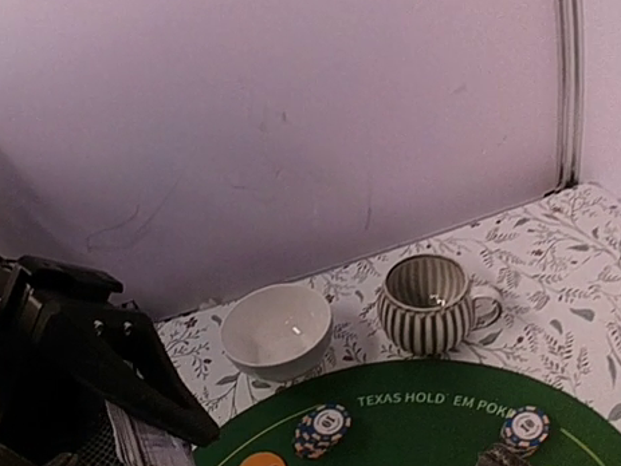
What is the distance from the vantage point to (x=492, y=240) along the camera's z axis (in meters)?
0.586

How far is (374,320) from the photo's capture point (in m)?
0.519

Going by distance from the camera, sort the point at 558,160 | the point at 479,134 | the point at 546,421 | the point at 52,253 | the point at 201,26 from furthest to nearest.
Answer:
the point at 558,160, the point at 479,134, the point at 52,253, the point at 201,26, the point at 546,421

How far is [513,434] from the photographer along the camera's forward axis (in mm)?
337

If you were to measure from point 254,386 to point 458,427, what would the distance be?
22.0 cm

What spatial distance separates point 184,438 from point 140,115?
45.6cm

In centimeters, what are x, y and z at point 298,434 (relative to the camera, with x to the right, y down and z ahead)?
(-0.9, 18.4, 39.1)

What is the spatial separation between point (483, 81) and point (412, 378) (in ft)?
1.350

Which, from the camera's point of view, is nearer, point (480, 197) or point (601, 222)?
point (601, 222)

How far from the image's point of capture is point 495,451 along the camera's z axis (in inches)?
3.52

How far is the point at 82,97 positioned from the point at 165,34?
12.7 cm

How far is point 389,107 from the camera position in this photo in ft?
1.907

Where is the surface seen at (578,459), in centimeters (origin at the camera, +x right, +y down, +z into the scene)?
(23.7, 19.3, 31.7)

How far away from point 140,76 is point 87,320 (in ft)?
1.368

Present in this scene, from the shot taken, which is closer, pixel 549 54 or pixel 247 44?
pixel 247 44

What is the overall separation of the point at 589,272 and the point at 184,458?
20.66 inches

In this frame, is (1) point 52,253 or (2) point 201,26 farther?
(1) point 52,253

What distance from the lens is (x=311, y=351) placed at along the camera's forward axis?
1.388 ft

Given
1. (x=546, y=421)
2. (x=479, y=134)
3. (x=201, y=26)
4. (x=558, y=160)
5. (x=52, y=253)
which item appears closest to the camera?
(x=546, y=421)

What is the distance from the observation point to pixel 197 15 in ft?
1.552

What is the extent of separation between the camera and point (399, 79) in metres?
0.564

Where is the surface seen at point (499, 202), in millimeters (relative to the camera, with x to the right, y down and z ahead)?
(306, -50, 698)

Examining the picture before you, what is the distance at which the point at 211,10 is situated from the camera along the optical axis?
1.553 ft
